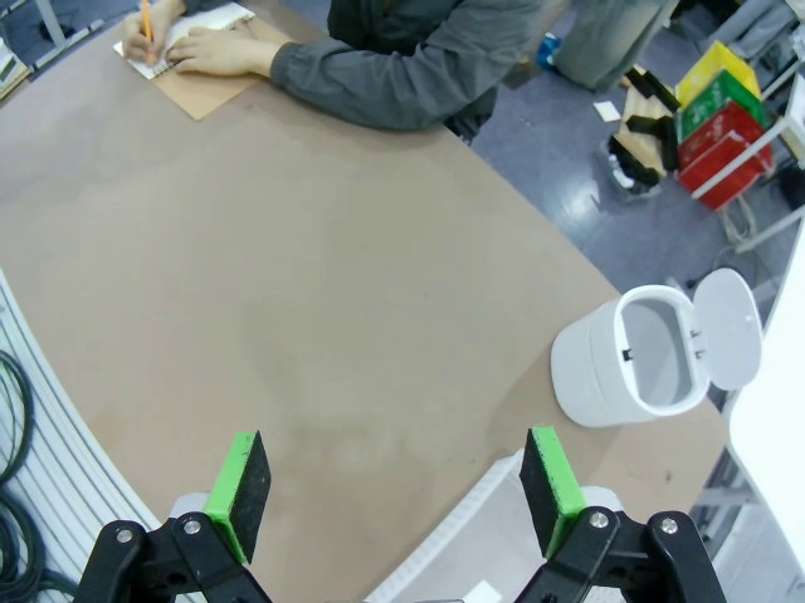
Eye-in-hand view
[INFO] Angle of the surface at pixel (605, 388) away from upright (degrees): 3
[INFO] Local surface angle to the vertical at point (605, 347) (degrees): 5
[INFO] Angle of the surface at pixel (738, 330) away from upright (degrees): 15
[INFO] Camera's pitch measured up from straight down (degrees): 21
